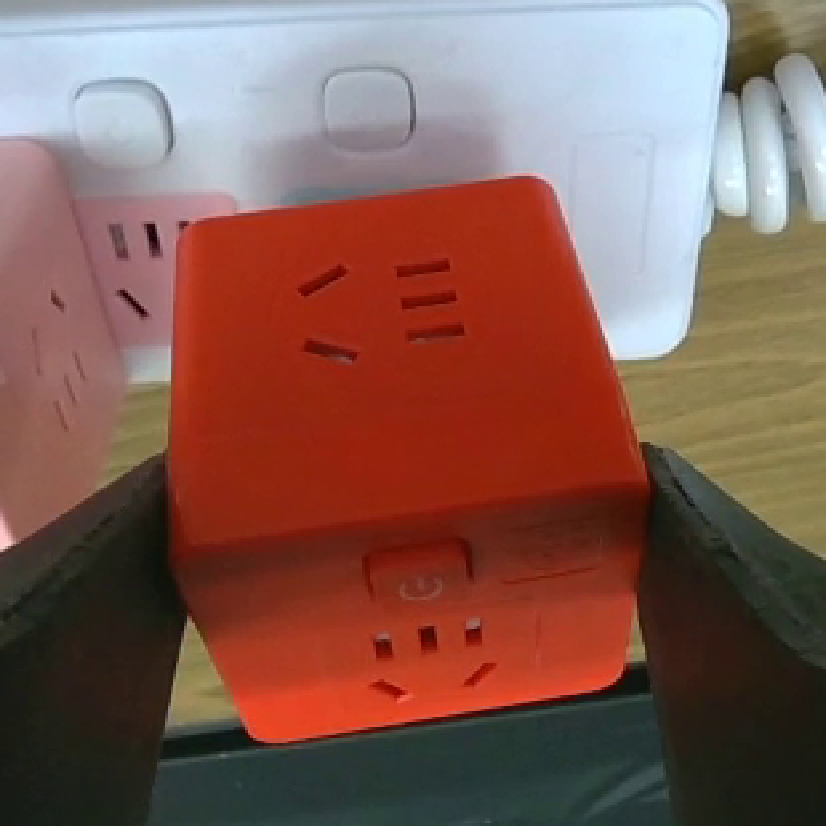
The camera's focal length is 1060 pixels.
### After a quarter turn clockwise of the image, which of the power strip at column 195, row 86 or the red cube plug lies closer to the left edge?
the red cube plug

### To push the power strip toward the red cube plug, which side of the power strip does my hand go on, right or left, from the camera's view?
left

### If the red cube plug started tipping sideways toward the power strip, which side of the red cube plug, right or left as the camera sees it, would need a brace?
left

### Which of the red cube plug or the power strip would a wiper moving upward from the image's bottom border reach sooner?
the red cube plug

